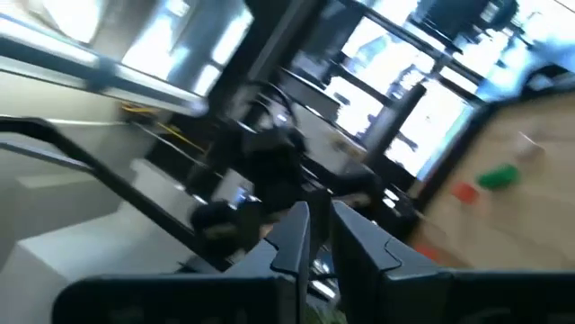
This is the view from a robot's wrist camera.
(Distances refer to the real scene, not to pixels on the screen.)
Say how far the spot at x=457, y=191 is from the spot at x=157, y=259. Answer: About 3327 millimetres.
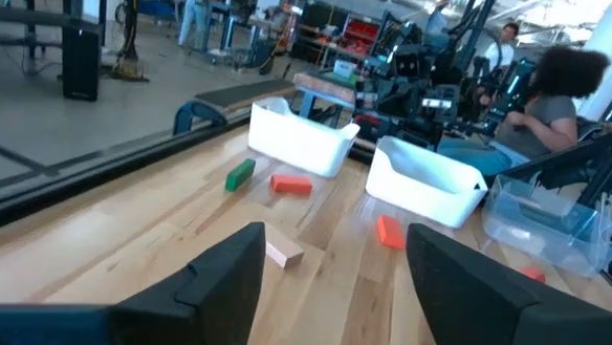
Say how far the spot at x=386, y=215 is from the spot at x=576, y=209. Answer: About 417 millimetres.
